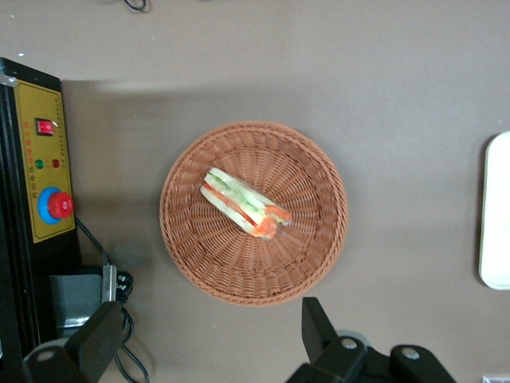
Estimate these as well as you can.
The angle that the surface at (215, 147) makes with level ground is 58°.
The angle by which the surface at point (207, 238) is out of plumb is 88°.
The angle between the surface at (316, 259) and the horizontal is 59°.
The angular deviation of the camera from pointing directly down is 7°.
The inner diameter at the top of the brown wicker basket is 0.272 meters.
